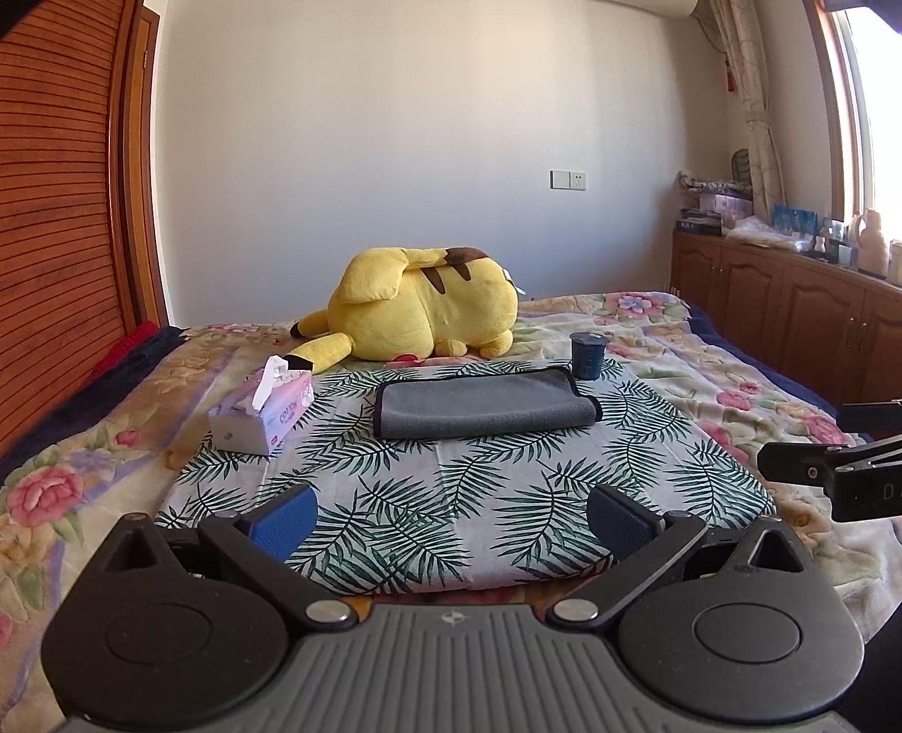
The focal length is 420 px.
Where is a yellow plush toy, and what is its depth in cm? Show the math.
Location: (396, 301)
Endpoints: (395, 247), (403, 355)
Apparent span = sqrt((403 - 395)^2 + (355 - 247)^2) = 108 px
True span: about 21.7 cm
Distance from the camera = focal length * true span / apparent span = 420 * 21.7 / 108 = 84.4 cm
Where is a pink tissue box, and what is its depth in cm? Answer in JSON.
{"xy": [236, 431], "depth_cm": 46.7}
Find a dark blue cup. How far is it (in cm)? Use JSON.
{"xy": [587, 347], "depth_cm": 65.5}
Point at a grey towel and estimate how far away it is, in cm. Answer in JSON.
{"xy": [530, 400], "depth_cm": 57.8}
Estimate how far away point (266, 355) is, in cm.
85.2
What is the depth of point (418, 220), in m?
1.70
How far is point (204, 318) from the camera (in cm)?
174.4
